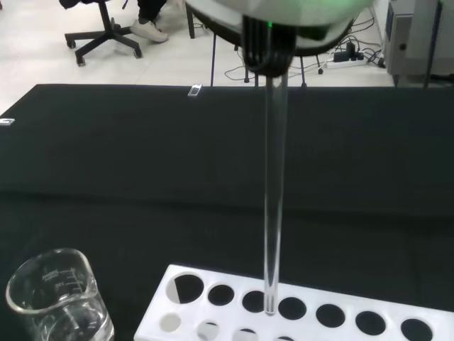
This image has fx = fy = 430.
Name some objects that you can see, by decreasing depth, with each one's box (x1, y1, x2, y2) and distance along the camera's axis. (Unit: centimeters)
- black office chair: [65, 0, 143, 67], 303.5 cm
- white shoe: [131, 20, 168, 43], 302.5 cm
- white power strip: [326, 58, 367, 69], 260.9 cm
- clear glass beaker: [6, 249, 114, 341], 41.0 cm
- white test tube rack: [134, 265, 454, 341], 33.8 cm

